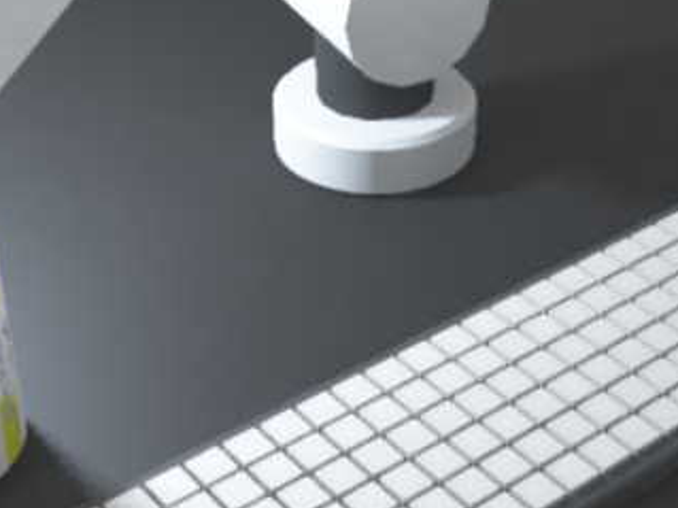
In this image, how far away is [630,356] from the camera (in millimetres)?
681

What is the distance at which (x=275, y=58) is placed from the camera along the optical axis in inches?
37.41

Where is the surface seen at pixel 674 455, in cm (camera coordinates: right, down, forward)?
(14.2, 8.5, 63.4)

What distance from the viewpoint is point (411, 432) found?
641 mm

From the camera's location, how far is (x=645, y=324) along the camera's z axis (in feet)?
2.299

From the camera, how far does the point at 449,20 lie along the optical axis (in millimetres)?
783

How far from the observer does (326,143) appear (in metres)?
0.807

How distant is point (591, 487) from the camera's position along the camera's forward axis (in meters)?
0.617

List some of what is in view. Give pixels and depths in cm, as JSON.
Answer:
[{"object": "keyboard", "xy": [481, 441], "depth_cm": 63.6}]

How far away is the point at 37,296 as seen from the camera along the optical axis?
751 millimetres
